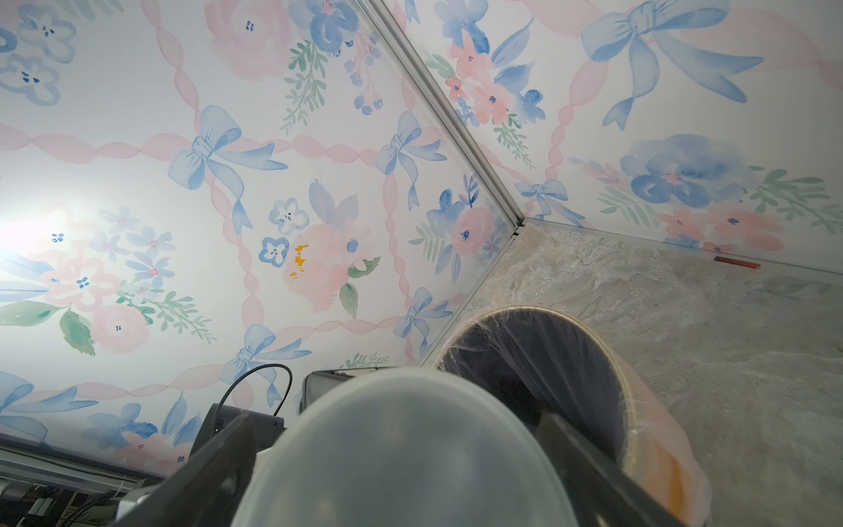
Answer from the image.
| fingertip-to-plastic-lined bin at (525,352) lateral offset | 0.156 metres to the right |
